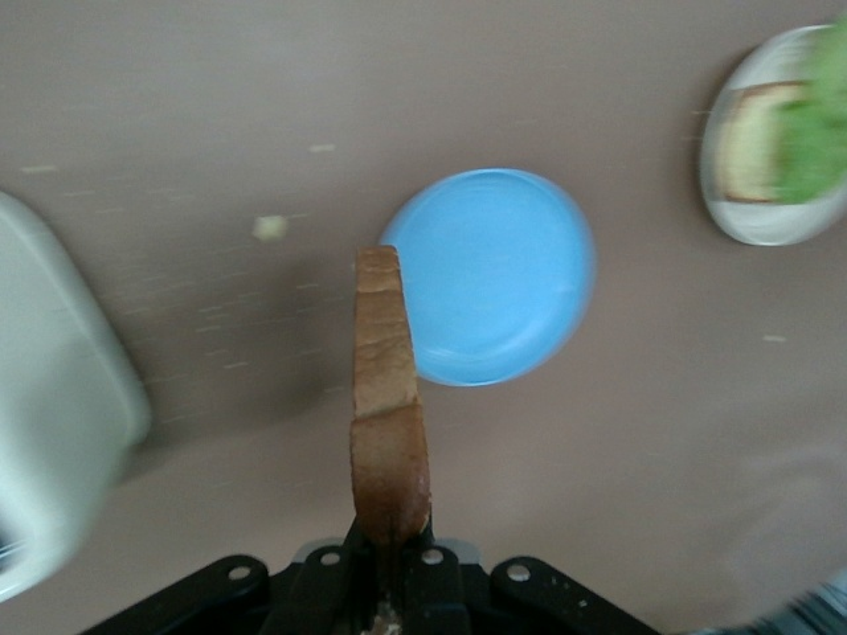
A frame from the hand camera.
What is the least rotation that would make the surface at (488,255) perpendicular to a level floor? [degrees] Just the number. 89
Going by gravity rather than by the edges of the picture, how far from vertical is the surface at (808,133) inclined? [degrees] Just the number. 78
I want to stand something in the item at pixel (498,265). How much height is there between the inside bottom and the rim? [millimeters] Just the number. 15
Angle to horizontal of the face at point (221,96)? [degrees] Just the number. 0
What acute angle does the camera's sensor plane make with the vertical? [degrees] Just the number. 65
